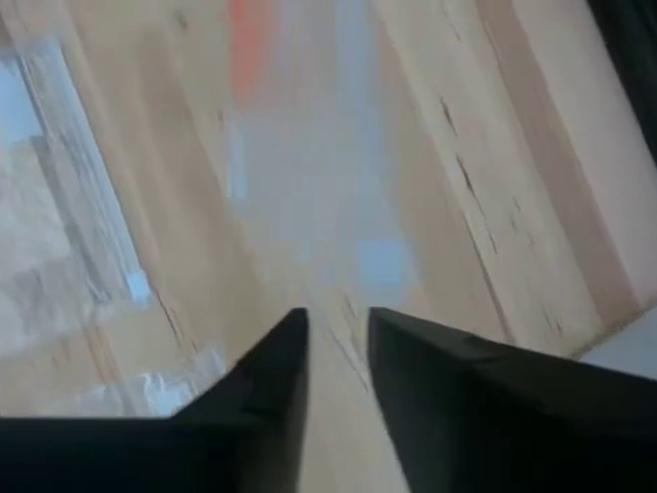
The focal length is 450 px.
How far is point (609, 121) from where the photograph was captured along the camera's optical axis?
304 mm

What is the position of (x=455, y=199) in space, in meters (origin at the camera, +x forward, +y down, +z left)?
(0.277, -0.029, -0.076)

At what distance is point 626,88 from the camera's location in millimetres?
307

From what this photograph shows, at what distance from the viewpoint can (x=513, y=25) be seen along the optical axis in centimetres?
29.6

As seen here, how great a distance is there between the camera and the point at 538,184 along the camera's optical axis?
0.948ft

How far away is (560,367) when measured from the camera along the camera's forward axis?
0.205 feet

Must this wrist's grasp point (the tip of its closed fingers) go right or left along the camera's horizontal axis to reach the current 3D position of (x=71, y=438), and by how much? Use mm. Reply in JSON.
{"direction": "left", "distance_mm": 23}

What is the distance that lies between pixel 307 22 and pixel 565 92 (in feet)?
0.57

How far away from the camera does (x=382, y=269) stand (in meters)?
0.26

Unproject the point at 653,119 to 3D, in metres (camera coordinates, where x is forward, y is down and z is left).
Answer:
(0.302, -0.082, -0.209)

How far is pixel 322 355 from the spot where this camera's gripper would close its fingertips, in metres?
0.15

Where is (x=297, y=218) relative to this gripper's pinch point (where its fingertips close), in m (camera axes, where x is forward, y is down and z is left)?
(0.147, -0.035, 0.020)

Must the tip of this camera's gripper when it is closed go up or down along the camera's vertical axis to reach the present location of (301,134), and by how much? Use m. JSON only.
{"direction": "up", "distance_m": 0.085}

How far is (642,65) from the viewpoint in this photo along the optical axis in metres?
0.30

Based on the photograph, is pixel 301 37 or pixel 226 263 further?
pixel 301 37

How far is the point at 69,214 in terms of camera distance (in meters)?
0.23

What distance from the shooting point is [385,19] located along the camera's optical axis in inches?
10.96

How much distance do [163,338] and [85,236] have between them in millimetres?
70

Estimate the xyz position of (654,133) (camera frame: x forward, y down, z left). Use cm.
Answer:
(30.4, -7.3, -21.2)

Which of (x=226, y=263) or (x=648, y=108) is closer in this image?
(x=226, y=263)

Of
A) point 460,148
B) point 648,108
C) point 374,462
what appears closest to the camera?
point 374,462

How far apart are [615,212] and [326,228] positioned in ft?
0.62

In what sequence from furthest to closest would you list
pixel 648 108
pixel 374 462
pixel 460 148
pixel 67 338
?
pixel 648 108
pixel 460 148
pixel 374 462
pixel 67 338

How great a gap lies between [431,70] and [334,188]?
9.9 centimetres

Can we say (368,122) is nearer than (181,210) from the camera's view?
No

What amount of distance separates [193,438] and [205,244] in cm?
21.8

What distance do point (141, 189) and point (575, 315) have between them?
0.27 m
